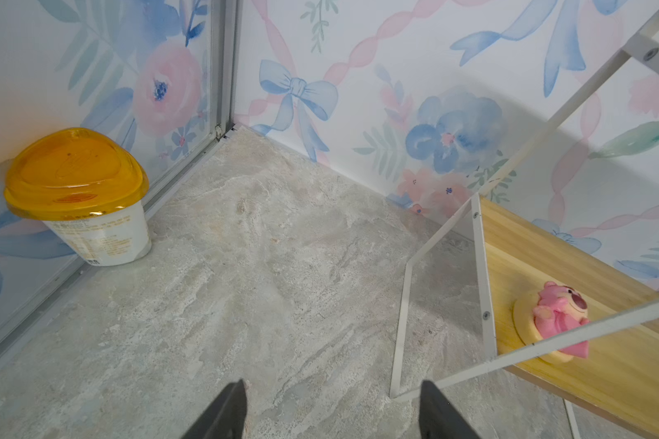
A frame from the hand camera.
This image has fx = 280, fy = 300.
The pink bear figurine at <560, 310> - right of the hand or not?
Yes
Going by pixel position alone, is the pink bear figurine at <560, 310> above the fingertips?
Yes
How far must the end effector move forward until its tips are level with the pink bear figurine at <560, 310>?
10.7 centimeters
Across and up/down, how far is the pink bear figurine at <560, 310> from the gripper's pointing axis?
Right 18.2 centimeters, then down 6.0 centimeters
